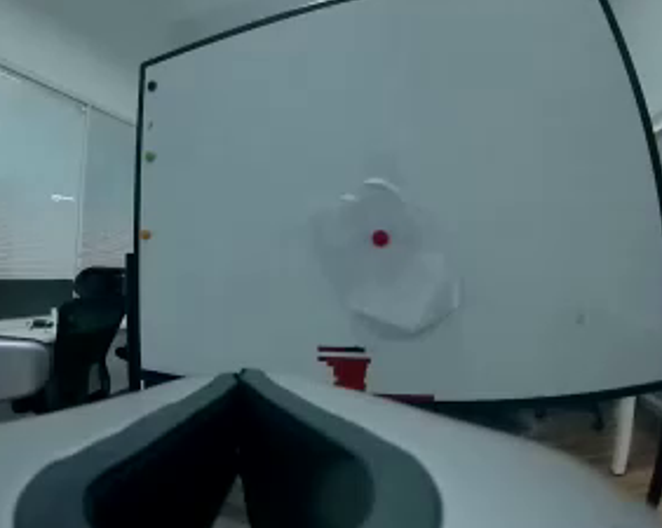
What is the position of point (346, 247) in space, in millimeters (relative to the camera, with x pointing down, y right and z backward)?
(-32, 31, -716)

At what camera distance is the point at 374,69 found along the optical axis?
0.689m

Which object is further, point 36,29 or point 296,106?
point 36,29

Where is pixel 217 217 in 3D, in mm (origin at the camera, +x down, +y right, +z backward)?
(-105, -259, -782)

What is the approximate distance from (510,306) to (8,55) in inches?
115.80

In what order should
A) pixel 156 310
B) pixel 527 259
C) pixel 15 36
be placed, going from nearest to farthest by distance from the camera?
pixel 527 259
pixel 156 310
pixel 15 36

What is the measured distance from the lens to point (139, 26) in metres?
2.612

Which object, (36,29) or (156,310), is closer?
(156,310)

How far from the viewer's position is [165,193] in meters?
0.815

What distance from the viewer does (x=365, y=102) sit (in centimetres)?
69.7

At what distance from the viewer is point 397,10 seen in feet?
2.201

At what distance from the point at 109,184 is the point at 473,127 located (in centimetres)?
277.8

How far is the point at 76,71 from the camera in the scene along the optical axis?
2.066 metres

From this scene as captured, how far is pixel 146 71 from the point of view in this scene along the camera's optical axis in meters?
0.826

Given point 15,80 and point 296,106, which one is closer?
point 296,106

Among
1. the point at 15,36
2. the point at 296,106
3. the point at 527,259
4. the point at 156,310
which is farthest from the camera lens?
the point at 15,36

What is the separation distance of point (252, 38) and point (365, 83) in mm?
319

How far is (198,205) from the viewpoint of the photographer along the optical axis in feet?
2.604

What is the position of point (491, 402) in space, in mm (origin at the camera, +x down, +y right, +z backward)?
(260, 304, -664)

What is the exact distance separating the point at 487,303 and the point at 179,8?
3.549m

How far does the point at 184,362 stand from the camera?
0.813 meters

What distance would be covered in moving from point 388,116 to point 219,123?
1.304ft

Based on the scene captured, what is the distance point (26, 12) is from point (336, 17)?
2.650m
